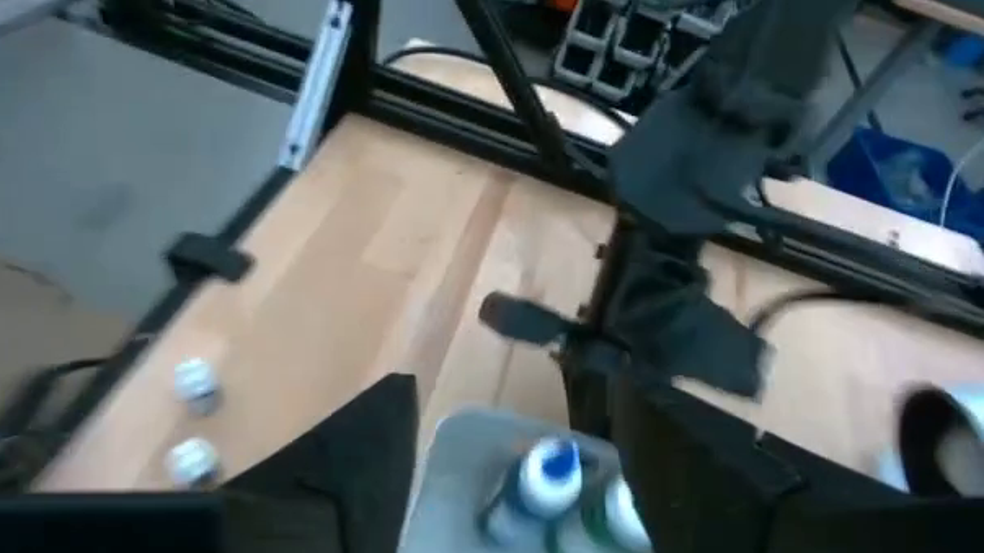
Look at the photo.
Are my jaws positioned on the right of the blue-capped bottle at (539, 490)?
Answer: No
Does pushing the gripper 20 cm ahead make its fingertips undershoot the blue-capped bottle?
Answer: No
